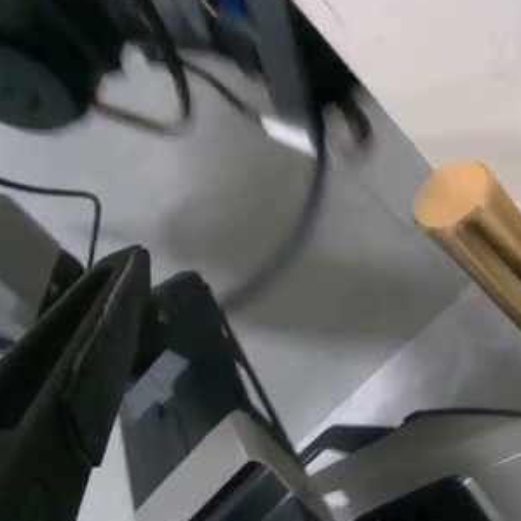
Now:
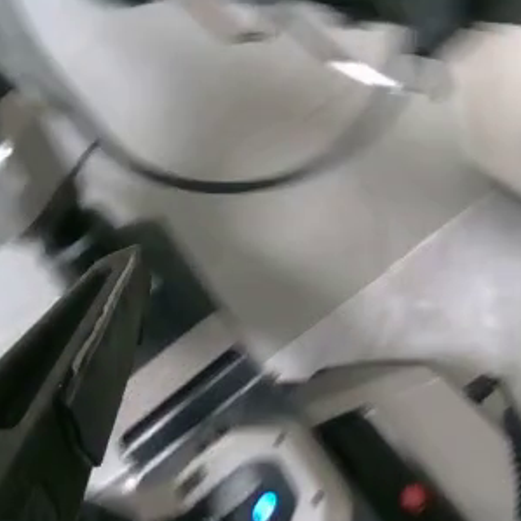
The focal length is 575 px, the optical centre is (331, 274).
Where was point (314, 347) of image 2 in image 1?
[418, 380]
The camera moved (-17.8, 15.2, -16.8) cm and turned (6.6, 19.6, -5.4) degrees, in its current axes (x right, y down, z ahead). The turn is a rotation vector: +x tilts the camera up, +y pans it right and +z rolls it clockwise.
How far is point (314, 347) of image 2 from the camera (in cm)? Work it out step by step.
Match in image 1: (418, 380)
Lens distortion: small
With the camera's turn undone = (418, 380) rotated by (-6.6, -19.6, 5.4) degrees = (205, 451)
Parallax in x = 205 - 314 = -109 px
Pixels from centre = 205 - 331 = -126 px
Depth = (focal length * move right - pixels from centre * move ahead) / parallax = (575 * (-17.8) - (-126) * (-16.8)) / (-109) = (-10235 - 2116.8) / (-109) = -12351.8 / (-109) = 113.3 cm
